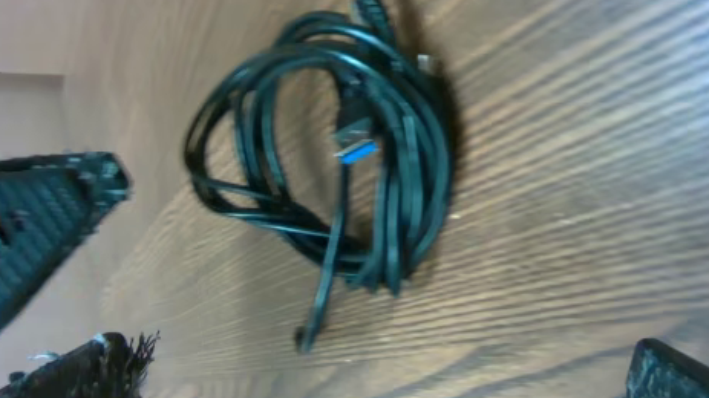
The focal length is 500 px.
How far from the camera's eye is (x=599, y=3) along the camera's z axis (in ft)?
0.411

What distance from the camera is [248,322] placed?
0.347 meters

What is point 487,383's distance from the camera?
17.7 cm

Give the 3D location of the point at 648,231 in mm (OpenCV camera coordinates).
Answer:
(76, 9, 124)

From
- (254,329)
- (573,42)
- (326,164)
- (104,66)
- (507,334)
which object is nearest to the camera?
(573,42)

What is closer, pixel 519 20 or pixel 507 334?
pixel 519 20

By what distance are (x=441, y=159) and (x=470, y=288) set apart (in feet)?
0.156

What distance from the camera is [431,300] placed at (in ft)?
0.639

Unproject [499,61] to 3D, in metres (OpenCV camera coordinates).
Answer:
(0.046, -0.043, 0.153)

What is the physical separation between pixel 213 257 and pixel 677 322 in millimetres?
323

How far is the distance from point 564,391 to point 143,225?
499mm

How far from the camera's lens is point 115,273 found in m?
0.701

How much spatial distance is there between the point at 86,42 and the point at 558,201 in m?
0.716

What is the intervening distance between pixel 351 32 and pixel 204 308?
1.025 feet

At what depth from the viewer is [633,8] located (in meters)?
0.118

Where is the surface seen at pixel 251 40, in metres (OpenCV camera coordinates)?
(-0.059, -0.092, 0.289)

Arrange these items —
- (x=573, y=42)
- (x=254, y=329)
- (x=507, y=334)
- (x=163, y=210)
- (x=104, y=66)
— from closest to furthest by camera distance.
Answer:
(x=573, y=42) < (x=507, y=334) < (x=254, y=329) < (x=163, y=210) < (x=104, y=66)

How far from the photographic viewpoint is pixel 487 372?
176mm

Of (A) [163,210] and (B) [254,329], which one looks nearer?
(B) [254,329]

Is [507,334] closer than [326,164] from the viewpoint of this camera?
Yes

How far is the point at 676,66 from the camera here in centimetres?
11.2

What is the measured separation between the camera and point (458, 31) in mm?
165
